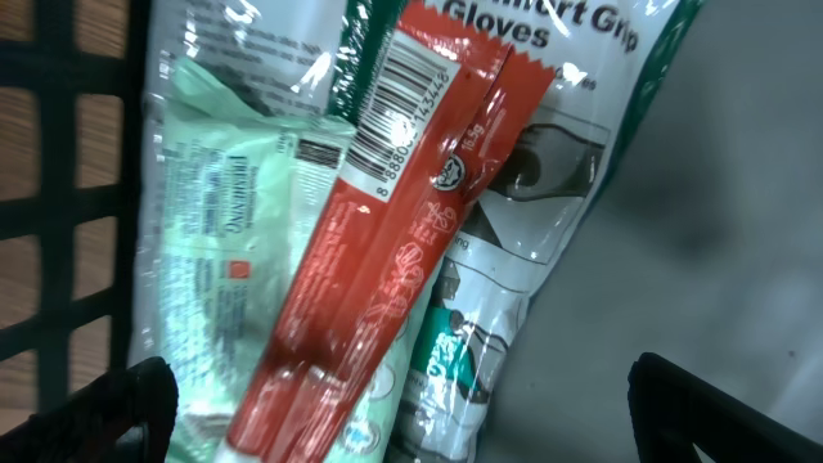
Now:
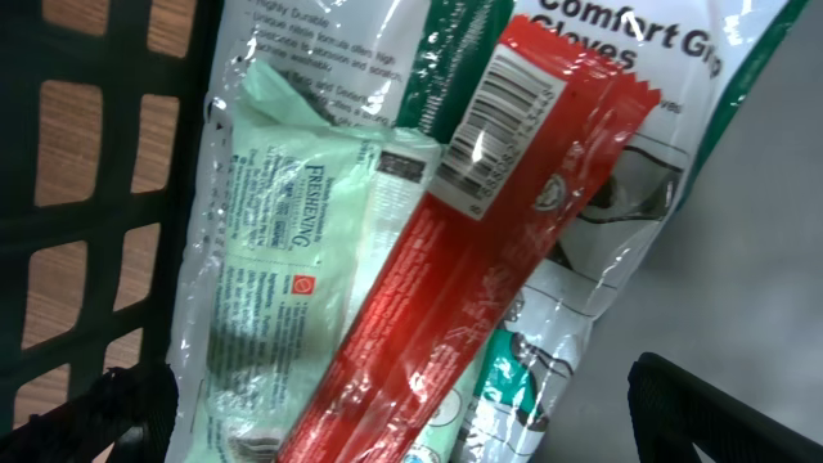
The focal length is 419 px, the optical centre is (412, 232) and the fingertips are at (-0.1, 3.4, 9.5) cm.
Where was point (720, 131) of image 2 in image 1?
[644, 107]
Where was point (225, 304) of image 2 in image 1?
[167, 289]
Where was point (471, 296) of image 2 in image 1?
[386, 274]
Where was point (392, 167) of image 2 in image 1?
[310, 155]
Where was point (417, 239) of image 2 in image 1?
[330, 222]
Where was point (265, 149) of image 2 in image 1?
[190, 142]
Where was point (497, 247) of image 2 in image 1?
[405, 227]
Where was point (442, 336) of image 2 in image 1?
[363, 313]
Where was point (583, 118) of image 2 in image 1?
[478, 99]
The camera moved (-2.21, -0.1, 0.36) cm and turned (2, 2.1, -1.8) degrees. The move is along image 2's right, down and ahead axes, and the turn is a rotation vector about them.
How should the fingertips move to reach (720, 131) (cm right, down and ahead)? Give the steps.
Same point in image 1: (644, 107)
Lens distortion: small
With the camera's turn undone = (644, 107) rotated by (-2, -2.1, 1.8) degrees = (626, 132)
Shift in x = 626 - 720 = -94 px
Pixels from centre = 626 - 412 = 214 px
Depth = (focal length * move right - pixels from centre * move ahead) / shift = (419 * (-2.21) - 214 * 0.36) / (-94) = (-925.99 - 77.04) / (-94) = -1003.03 / (-94) = 10.7 cm
Right of the camera = (x - centre x) * depth / focal length = (720 - 412) * 10.7 / 419 = 7.9 cm
Down from the camera = (y - centre y) * depth / focal length = (131 - 232) * 10.7 / 419 = -2.6 cm
From the fingertips = (right, down, depth) - fingertips = (7.9, -2.6, 10.7) - (-0.1, 3.4, 9.5) = (8.0, -6.0, 1.2) cm
Would closing now pinch that exact spot? no
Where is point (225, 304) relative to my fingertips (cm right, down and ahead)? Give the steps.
Same point in image 1: (167, 289)
Lens distortion: small
With the camera's turn undone = (167, 289) rotated by (-2, -2.1, 1.8) degrees = (143, 297)
Shift in x = 143 - 225 = -82 px
Pixels from centre = 143 - 412 = -269 px
Depth = (focal length * move right - pixels from centre * move ahead) / shift = (419 * (-2.21) - (-269) * 0.36) / (-82) = (-925.99 - (-96.84)) / (-82) = -829.15 / (-82) = 10.1 cm
Right of the camera = (x - centre x) * depth / focal length = (225 - 412) * 10.1 / 419 = -4.5 cm
Down from the camera = (y - centre y) * depth / focal length = (304 - 232) * 10.1 / 419 = 1.7 cm
From the fingertips = (right, down, depth) - fingertips = (-4.5, 1.7, 10.1) - (-0.1, 3.4, 9.5) = (-4.4, -1.7, 0.6) cm
Would closing now pinch that exact spot? maybe
